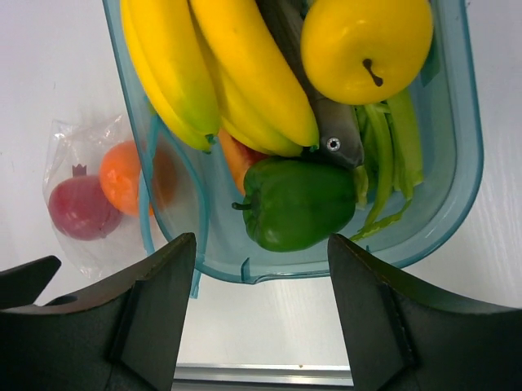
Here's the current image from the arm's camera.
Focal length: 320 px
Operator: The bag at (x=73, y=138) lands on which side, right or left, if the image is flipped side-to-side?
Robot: right
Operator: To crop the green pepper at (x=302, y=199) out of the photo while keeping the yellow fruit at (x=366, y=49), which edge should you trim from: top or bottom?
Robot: bottom
